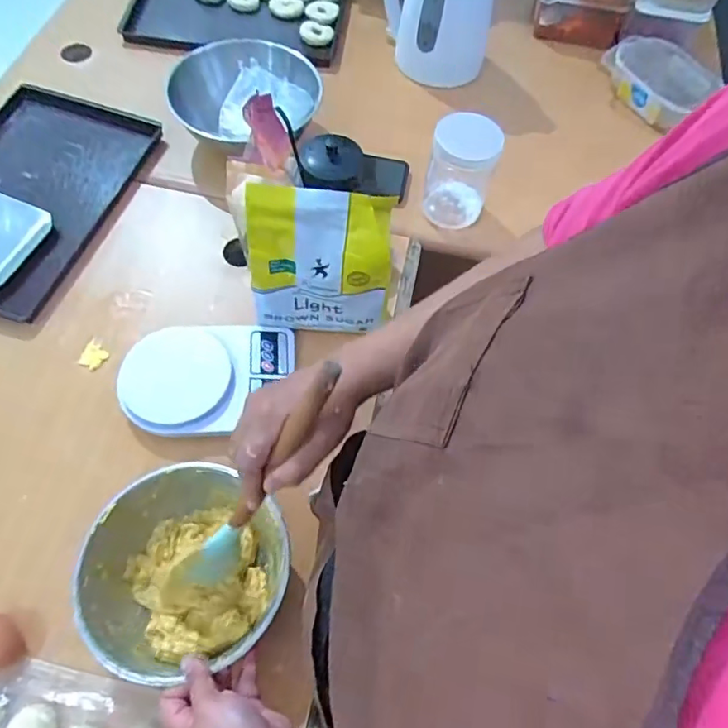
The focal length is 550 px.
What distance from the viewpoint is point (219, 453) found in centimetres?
64.3

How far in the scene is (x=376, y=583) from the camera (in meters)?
0.263

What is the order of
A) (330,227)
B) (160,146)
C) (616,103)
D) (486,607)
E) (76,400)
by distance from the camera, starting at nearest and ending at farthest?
1. (486,607)
2. (330,227)
3. (76,400)
4. (160,146)
5. (616,103)

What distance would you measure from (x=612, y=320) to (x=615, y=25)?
1.098 metres

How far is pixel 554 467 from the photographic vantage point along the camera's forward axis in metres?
0.203

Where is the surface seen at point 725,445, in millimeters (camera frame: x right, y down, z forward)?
(111, 25, 168)

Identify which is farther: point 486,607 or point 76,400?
point 76,400

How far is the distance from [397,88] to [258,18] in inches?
12.12

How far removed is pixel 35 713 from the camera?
489 millimetres

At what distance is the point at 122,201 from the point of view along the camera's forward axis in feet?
2.571

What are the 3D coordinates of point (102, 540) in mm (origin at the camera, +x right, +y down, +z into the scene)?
(-252, 171, 530)

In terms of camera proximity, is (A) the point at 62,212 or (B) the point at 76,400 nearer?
(B) the point at 76,400

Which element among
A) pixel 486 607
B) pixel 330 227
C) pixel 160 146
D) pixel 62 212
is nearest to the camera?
pixel 486 607

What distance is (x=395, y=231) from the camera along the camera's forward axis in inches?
31.07

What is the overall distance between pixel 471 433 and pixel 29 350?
0.633 metres

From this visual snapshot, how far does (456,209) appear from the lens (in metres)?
0.811

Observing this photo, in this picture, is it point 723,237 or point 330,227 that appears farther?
point 330,227

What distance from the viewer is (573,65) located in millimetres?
1005

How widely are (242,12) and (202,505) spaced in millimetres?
910

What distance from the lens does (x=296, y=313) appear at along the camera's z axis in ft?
2.199

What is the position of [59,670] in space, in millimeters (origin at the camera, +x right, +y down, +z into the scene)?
(-290, 291, 521)

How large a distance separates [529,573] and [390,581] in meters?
0.077

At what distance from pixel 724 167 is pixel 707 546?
0.135m
